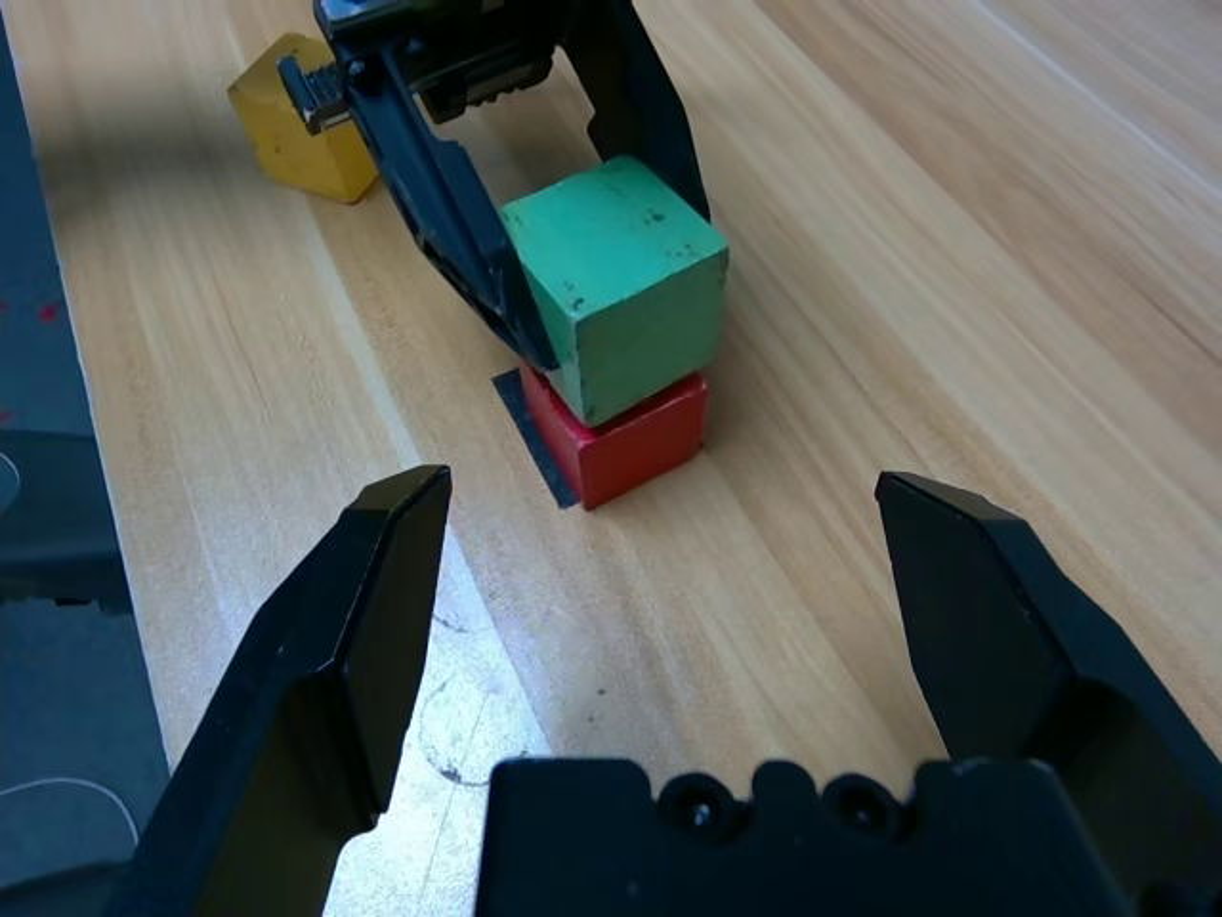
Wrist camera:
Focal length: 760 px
To reach the green block located at [625, 266], the yellow block located at [329, 163] would have to move horizontally in the image, toward the right.
Horizontal move in the image needed to bring the red block located at [608, 459] to the yellow block located at [329, 163]: left.
Judged by distance to the camera, the yellow block located at [329, 163] versus the green block located at [625, 266] is farther.
The way the yellow block located at [329, 163] must go, vertically in the frame, to land at the red block located at [608, 459] is down.
The vertical direction in the picture that takes the green block located at [625, 266] to the red block located at [608, 459] is down.
